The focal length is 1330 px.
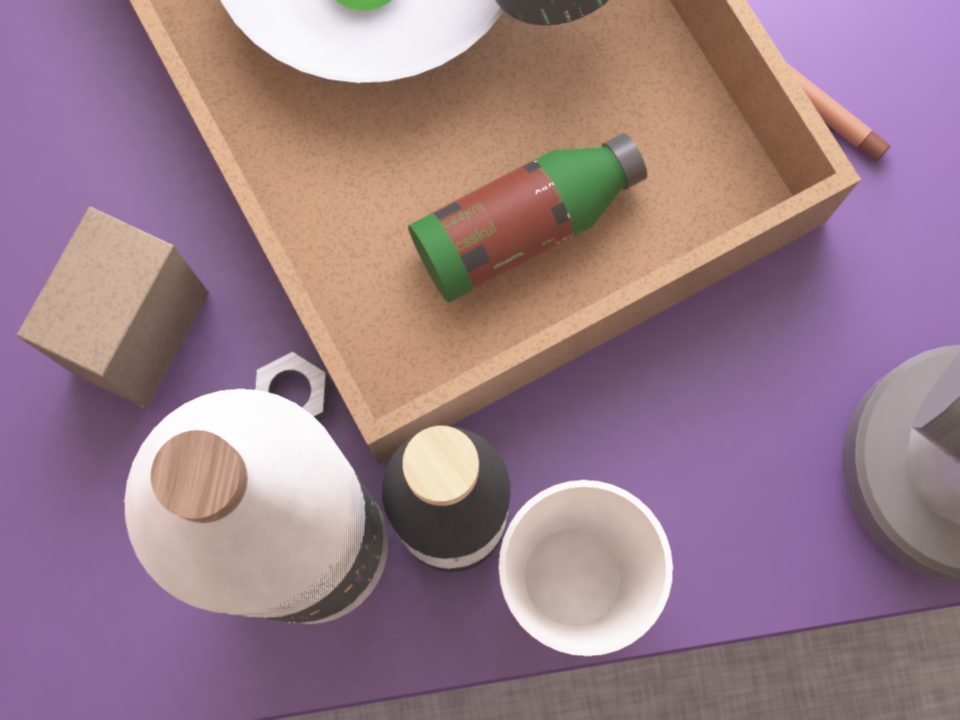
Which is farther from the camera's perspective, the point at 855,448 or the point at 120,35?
the point at 120,35

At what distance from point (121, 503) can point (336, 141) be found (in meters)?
0.25

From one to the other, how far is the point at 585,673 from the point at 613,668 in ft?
0.10

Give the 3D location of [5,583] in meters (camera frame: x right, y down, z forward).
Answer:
(-0.266, 0.125, 0.746)

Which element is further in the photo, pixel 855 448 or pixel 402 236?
pixel 402 236

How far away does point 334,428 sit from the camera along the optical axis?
76.4 centimetres

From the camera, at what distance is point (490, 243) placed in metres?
0.74

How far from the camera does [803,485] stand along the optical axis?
75.8cm

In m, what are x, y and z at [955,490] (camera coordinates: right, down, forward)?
(0.241, 0.066, 0.675)

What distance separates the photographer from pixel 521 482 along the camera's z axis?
0.76 metres

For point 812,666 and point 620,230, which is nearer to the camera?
point 620,230

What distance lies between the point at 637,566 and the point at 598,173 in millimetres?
219

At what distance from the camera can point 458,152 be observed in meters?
0.80

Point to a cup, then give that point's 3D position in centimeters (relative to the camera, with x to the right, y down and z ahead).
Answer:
[585, 567], at (5.9, 11.6, 74.4)

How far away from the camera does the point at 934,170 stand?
798 millimetres

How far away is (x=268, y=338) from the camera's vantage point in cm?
77.6

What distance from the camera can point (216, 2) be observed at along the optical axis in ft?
2.68

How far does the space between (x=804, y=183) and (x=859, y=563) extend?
0.22 meters
